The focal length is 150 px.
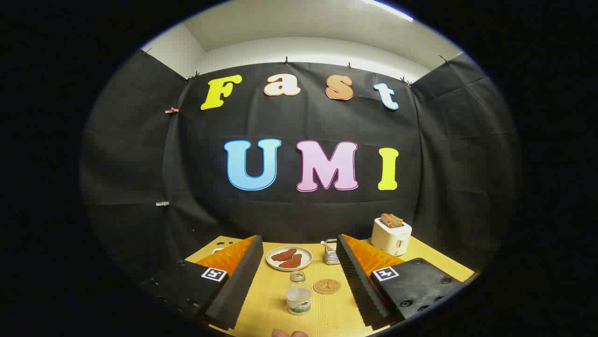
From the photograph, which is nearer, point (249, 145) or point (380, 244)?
point (380, 244)

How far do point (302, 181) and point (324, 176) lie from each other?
0.120 m

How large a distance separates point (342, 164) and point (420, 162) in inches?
25.89

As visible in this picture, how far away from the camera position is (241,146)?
29.58 inches

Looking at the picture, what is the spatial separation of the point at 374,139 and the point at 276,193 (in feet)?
2.209

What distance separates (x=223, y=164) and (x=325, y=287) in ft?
2.629

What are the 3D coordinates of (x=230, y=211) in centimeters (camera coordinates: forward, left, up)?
(74.5, 40.2, -22.9)

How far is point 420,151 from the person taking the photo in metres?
0.891

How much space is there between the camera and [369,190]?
0.816 metres

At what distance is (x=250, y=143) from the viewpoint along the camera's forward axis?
762mm

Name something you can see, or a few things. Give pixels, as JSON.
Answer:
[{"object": "bottle", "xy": [299, 294]}]

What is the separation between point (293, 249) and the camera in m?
0.641

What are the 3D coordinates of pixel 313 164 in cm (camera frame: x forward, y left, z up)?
(77.9, -5.1, 6.2)

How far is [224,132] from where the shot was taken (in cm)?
75.5

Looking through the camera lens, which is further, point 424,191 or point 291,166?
point 424,191

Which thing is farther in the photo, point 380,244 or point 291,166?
point 291,166

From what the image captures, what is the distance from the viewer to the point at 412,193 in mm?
876

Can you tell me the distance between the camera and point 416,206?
0.888 m
